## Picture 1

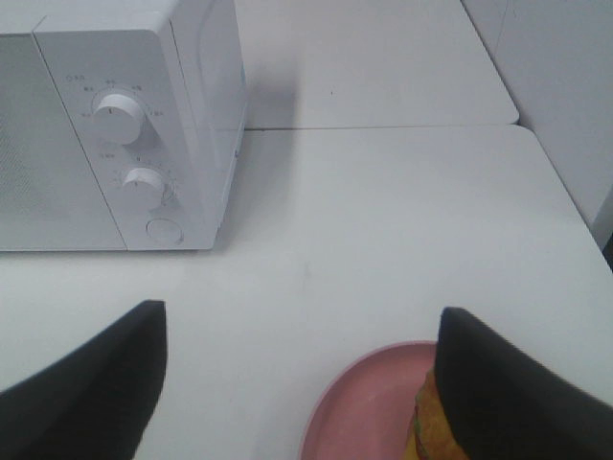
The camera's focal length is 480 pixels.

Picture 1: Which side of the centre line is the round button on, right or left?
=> Left
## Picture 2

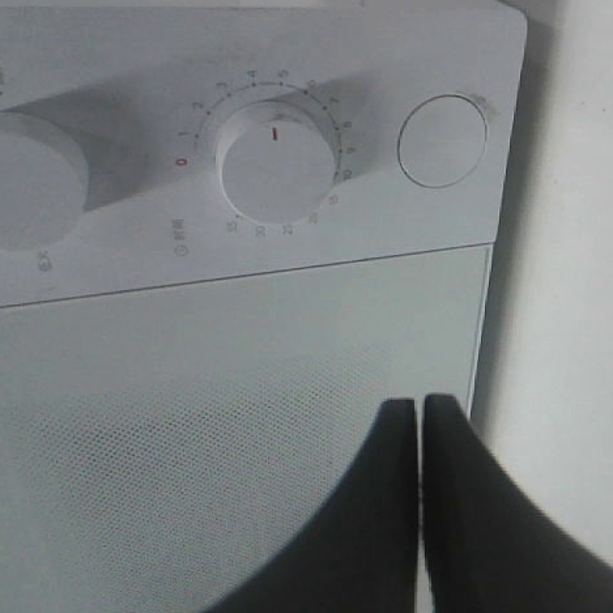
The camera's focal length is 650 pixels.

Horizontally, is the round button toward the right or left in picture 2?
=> Right
